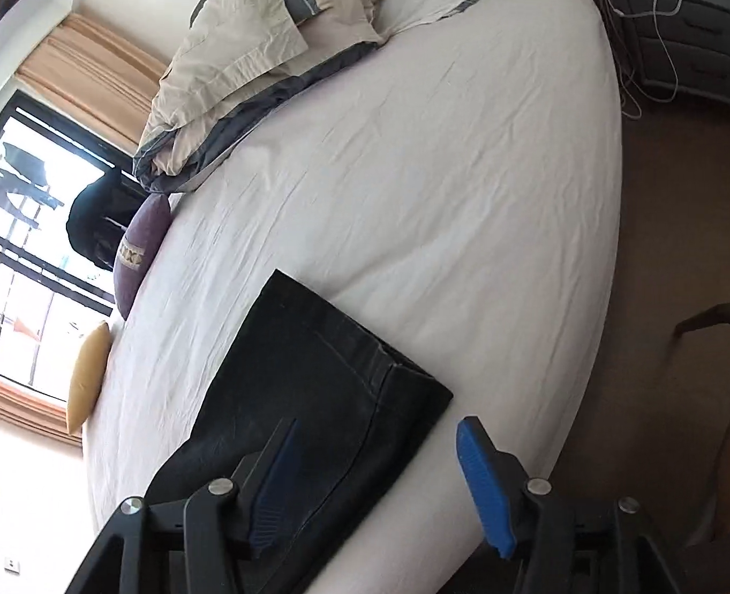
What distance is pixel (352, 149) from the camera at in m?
0.339 metres

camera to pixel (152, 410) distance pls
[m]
0.377 metres

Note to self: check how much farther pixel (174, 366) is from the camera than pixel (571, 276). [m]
0.235 metres

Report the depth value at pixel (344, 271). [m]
0.242 metres

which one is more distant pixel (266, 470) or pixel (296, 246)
pixel (296, 246)

